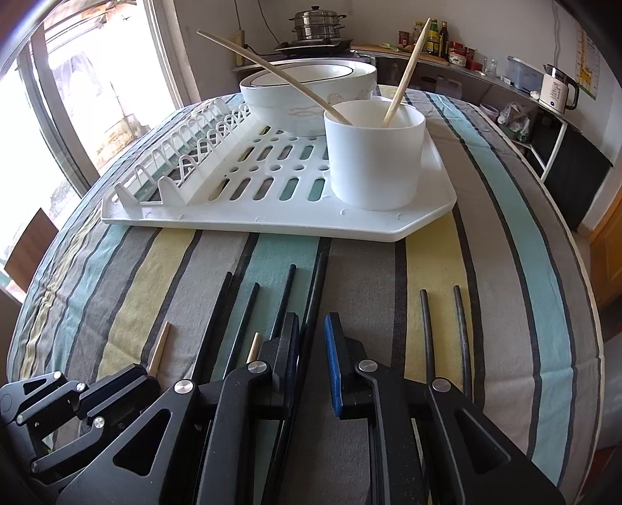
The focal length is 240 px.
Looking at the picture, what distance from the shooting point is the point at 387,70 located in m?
0.938

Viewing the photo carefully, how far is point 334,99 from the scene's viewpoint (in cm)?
17.6

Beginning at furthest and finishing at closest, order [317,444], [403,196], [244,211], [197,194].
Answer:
[197,194] > [244,211] > [403,196] > [317,444]

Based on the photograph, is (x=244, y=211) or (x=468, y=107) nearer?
(x=244, y=211)

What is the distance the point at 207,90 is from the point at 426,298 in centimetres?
127.3

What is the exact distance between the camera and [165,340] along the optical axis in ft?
0.415

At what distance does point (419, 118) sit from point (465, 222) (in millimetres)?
88

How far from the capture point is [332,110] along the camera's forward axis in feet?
0.440

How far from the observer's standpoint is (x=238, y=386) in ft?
0.215

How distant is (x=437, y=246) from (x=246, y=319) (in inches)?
5.19

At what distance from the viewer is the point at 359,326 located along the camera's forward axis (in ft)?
0.404

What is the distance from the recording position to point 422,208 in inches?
5.67

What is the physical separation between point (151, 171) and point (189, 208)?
0.396 feet

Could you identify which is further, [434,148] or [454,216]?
[434,148]

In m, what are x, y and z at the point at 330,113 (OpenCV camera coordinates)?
(0.014, -0.097, 0.135)

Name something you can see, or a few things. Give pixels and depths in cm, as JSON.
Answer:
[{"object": "white cylindrical cup", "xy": [373, 155], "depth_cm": 12.1}, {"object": "white ceramic bowl", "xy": [291, 107], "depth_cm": 18.4}, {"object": "thin black chopstick", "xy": [315, 295], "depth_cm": 13.5}, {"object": "white plastic dish rack", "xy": [272, 225], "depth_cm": 14.9}]

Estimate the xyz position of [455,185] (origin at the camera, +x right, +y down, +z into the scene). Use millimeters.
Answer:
(134, -69, 182)

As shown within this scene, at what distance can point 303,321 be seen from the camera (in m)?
0.128
